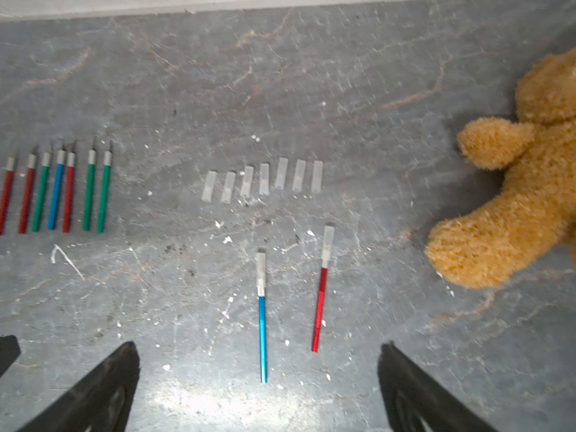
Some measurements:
- The surface at (275,171) closer than 40 cm to the lens?
= Yes.
- The surface at (1,156) closer than 16 cm to the lens?
= No.
- The surface at (480,199) closer than 50 cm to the lens?
= Yes.
- The surface at (246,80) closer than 50 cm to the lens?
= Yes.
- The surface at (479,299) closer than 20 cm to the lens?
= No.
- The surface at (55,133) closer than 61 cm to the lens?
= Yes.
- How far away from the viewer does the surface at (23,198) sit? Measure in cm. Leave out the unit.
= 31.9
